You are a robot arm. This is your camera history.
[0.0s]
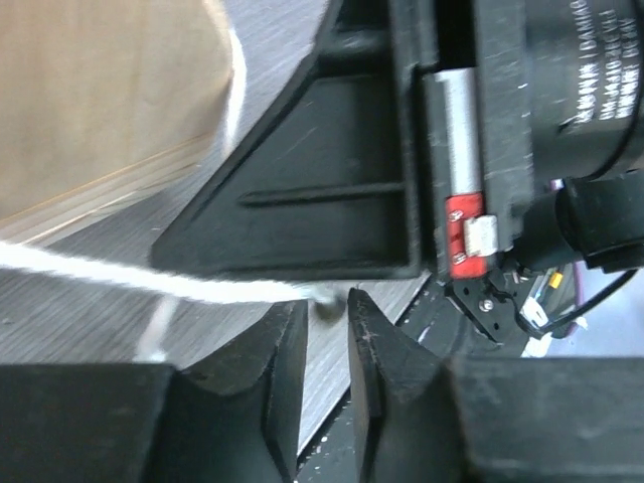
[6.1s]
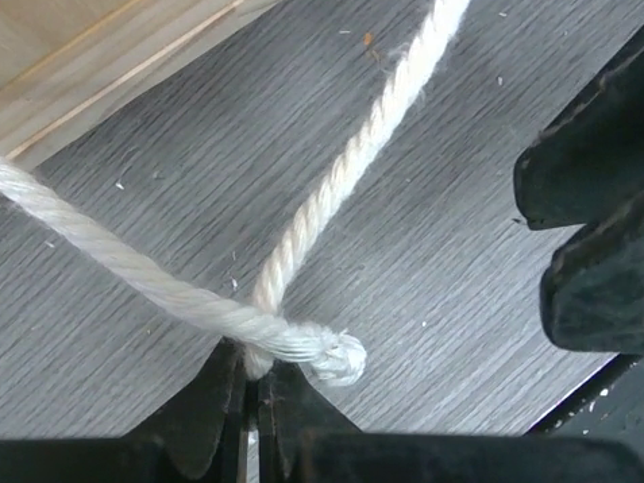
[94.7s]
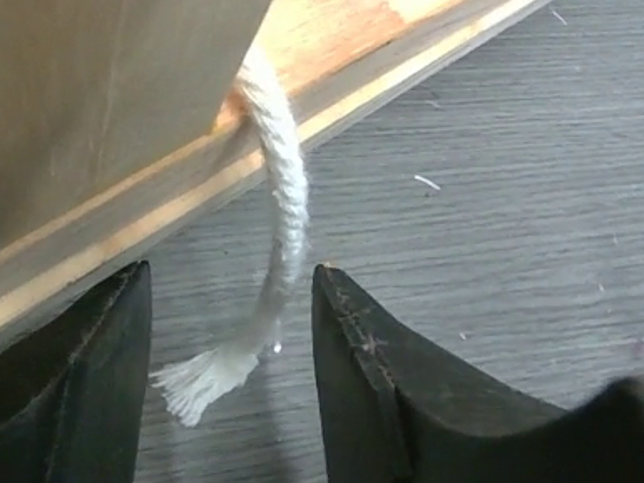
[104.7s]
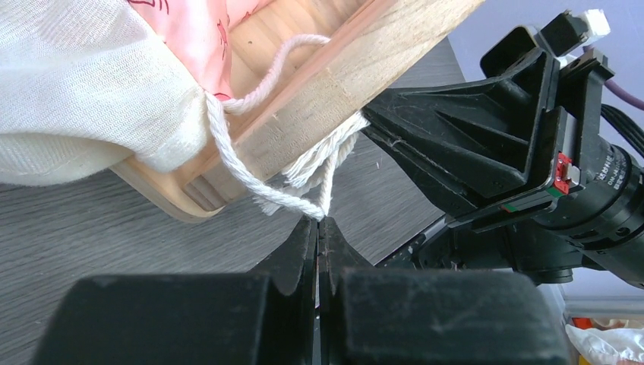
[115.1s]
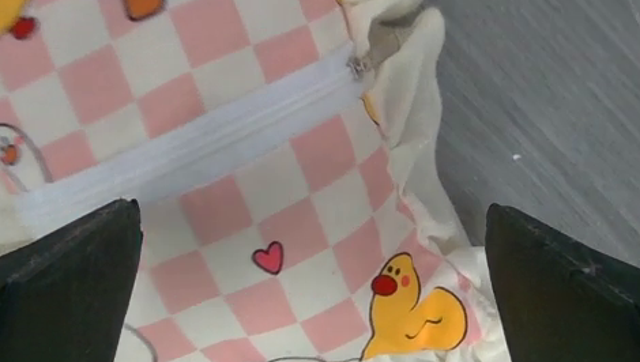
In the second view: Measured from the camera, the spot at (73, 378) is 21.2 centimetres away.
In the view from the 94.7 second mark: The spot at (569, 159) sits 26.8 centimetres from the camera.
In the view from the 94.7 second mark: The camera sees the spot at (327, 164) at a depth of 23.6 centimetres.
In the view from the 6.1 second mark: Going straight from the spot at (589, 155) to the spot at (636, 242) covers 3.8 centimetres.
